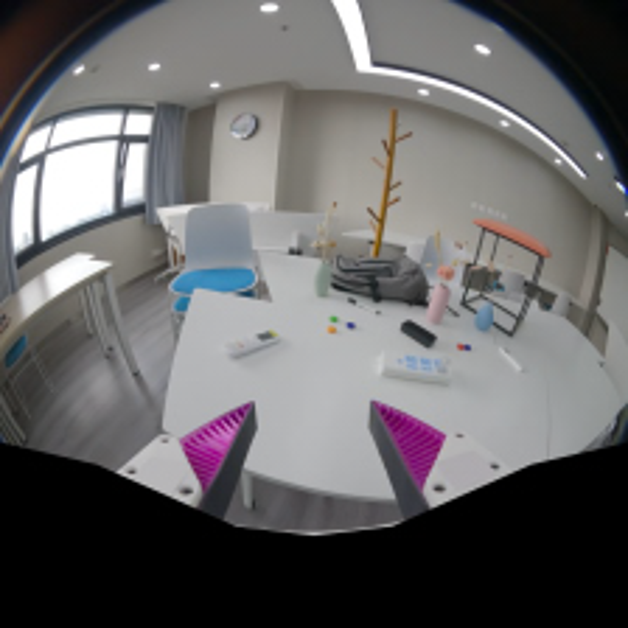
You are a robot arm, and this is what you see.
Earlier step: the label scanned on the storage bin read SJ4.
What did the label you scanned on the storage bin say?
The label on the storage bin said SJ4.
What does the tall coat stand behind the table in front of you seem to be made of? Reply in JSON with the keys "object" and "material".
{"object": "coat stand", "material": "wood"}
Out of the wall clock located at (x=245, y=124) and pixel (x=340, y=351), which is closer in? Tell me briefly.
Pixel (x=340, y=351), I think.
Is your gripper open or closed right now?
Open, with nothing between the fingers.
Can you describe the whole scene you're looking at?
I'm facing a white table in a bright room, with small items scattered on it, including a gray bag, vases and a few small colorful pieces. Behind it are a white chair with a blue seat, a tall stand with pegs and a round clock on the wall. There are windows with a curtain on the left and a strip of light across the ceiling.
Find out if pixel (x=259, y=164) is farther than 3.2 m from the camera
No.
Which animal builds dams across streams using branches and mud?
Beavers build dams across streams using branches and mud.
